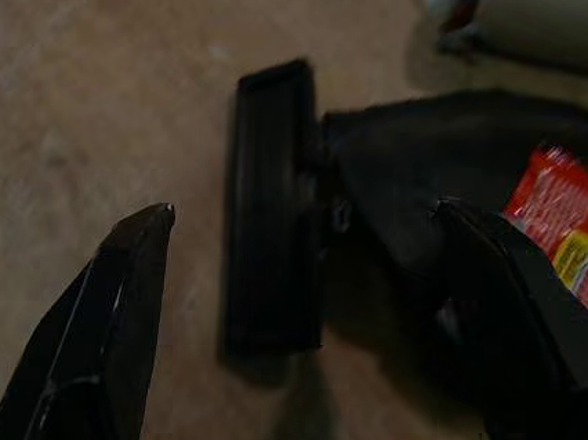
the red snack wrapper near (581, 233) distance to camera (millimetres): 128
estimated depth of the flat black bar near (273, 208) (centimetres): 13.7
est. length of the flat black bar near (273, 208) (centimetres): 7.6
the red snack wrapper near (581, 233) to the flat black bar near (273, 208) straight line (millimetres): 72
